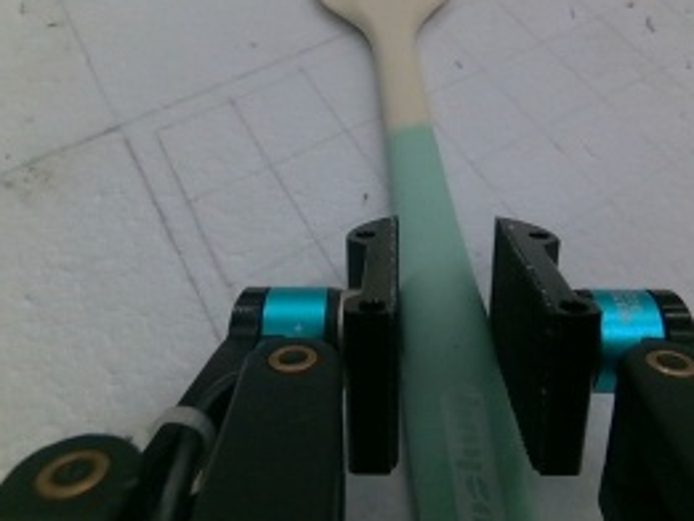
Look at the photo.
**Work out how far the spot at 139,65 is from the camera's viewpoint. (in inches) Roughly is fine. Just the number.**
6

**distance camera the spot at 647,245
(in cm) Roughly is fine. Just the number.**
12

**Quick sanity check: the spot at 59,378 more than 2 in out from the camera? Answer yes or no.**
Yes.

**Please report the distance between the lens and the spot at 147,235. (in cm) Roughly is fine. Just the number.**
13

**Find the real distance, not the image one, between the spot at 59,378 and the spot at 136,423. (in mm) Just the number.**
19

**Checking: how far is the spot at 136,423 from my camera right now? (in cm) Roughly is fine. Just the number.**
11

